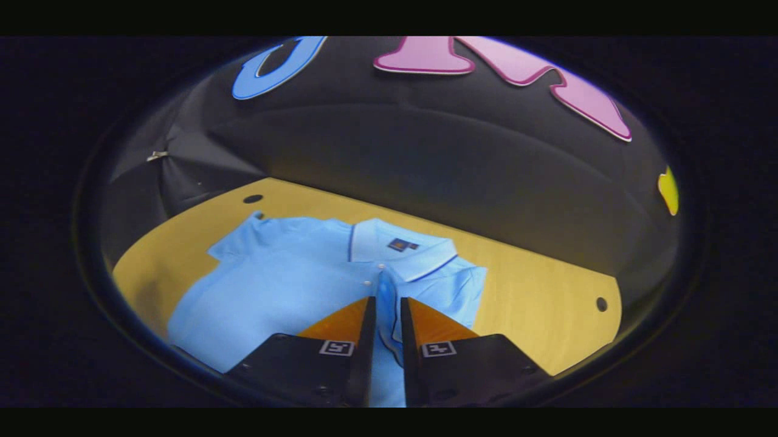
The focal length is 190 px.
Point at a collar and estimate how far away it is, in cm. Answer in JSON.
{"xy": [414, 264], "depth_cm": 26.6}
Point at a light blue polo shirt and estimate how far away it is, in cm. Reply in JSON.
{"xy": [304, 264], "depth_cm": 24.0}
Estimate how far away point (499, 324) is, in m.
0.184
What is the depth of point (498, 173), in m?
0.230
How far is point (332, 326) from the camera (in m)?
0.091
